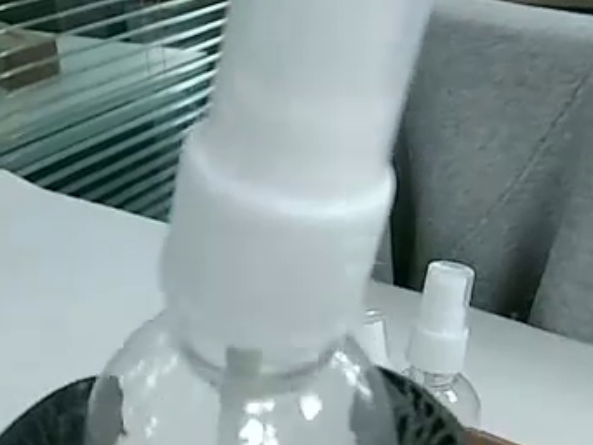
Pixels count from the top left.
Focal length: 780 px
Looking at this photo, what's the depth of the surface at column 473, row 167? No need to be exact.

0.54 m

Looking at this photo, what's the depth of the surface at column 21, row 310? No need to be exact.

0.56 m

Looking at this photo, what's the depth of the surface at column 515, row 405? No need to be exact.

0.46 m

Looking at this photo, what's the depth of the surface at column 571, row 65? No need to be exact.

0.47 m

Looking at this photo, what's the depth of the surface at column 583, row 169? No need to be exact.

0.48 m

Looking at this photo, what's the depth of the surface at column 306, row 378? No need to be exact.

0.10 m

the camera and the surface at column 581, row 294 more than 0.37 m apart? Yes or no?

Yes

